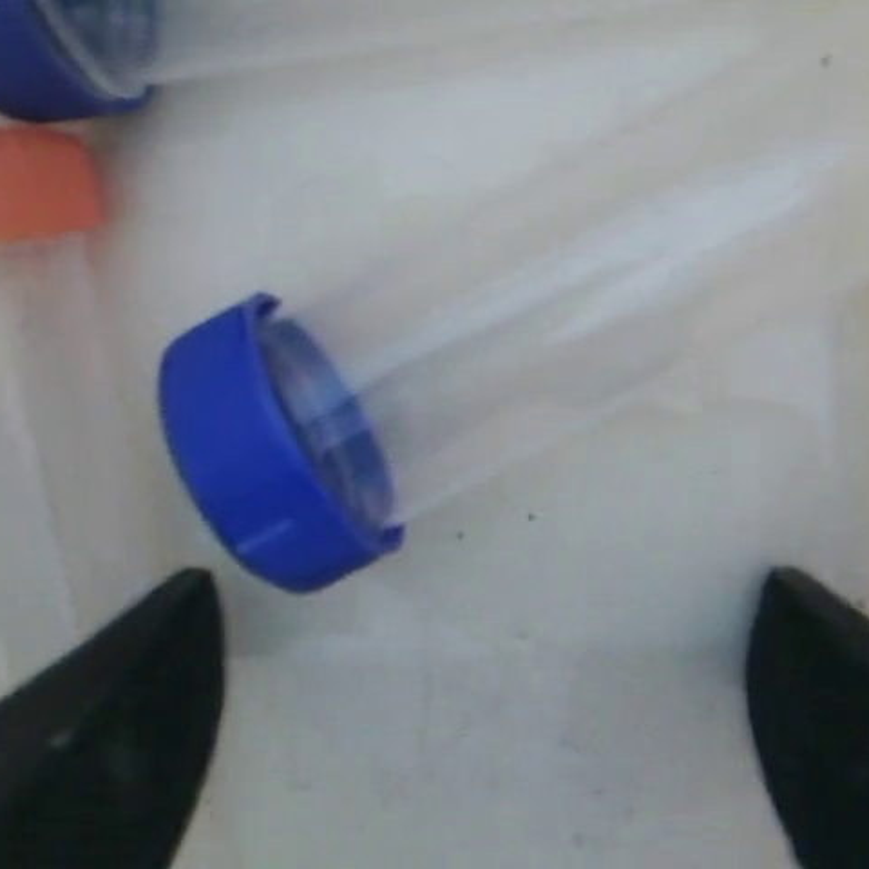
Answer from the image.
> Measuring the gap starting at the gripper and ending at the orange cap @ (6, 185), which direction would the ruler point, from the camera's view, right or left?
Left.
> Which side of the frame, left or right, would you cut away to lose the orange cap @ (6, 185) while keeping the blue cap @ (276, 502)?
Left.
> Using the usual image convention with the origin at the top-left corner, which has a greater row index: the orange cap @ (6, 185) or the blue cap @ (276, 502)?
The blue cap.
> Ranked by vertical place in the image, with rank 1 nearest the top edge, which of the orange cap @ (6, 185) or the blue cap @ (276, 502) has the higher-numbered rank?
The blue cap.
